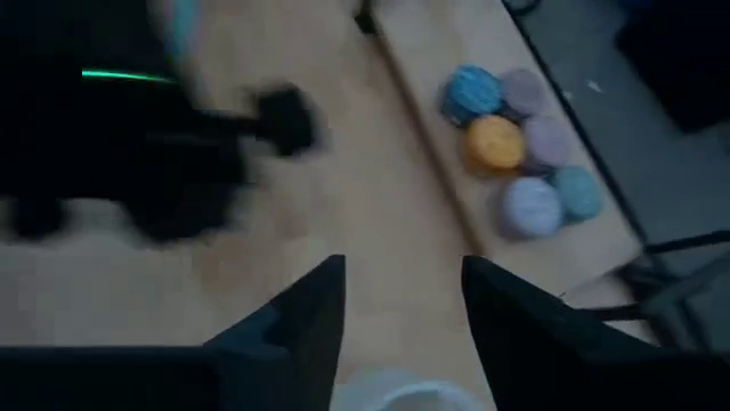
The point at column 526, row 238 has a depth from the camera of 382 mm.
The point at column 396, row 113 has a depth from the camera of 466 mm.
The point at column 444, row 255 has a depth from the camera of 421 mm.
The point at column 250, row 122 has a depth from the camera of 230 mm.
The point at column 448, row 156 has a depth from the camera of 411 mm.
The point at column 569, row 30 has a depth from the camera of 1746 mm.
